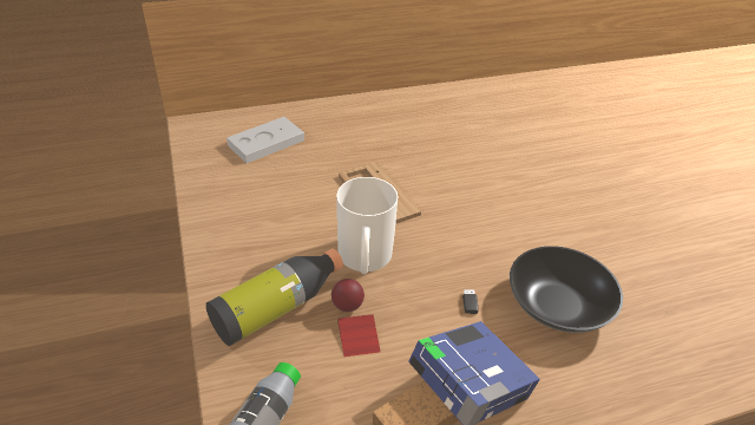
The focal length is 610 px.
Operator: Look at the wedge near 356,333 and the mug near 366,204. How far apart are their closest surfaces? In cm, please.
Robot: 5.4
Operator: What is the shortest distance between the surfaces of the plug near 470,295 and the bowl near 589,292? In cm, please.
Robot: 4.7
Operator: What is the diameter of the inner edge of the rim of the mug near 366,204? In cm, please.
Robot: 7.8
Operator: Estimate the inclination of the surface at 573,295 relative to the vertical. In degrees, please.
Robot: 89
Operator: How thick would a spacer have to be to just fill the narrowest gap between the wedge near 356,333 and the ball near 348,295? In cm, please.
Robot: 0.7
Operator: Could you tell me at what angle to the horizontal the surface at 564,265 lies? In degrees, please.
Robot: 47
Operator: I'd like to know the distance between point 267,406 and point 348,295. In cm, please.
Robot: 17.8
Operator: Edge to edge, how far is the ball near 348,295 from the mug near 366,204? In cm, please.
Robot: 1.4
